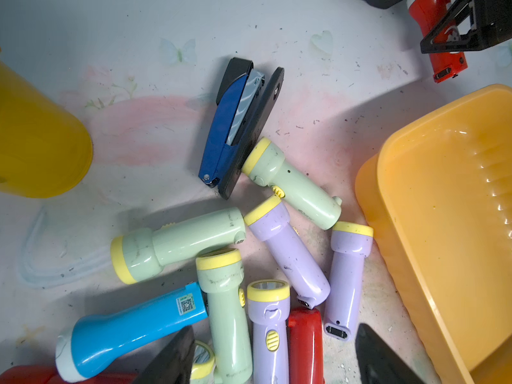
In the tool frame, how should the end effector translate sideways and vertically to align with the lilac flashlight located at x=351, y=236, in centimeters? To center the lilac flashlight located at x=351, y=236 on the tool axis, the gripper moves 8.4 cm right and 4.9 cm down.
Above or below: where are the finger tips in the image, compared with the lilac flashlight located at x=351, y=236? The finger tips appear below the lilac flashlight located at x=351, y=236 in the image.
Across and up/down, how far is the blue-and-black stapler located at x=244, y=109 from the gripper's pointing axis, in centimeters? The sideways and vertical offset from the gripper's axis to the blue-and-black stapler located at x=244, y=109 is 3.4 cm left and 6.8 cm up.
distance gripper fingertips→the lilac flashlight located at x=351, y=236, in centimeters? The straight-line distance between the gripper tips and the lilac flashlight located at x=351, y=236 is 16.7 cm.
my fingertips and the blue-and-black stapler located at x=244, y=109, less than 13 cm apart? no
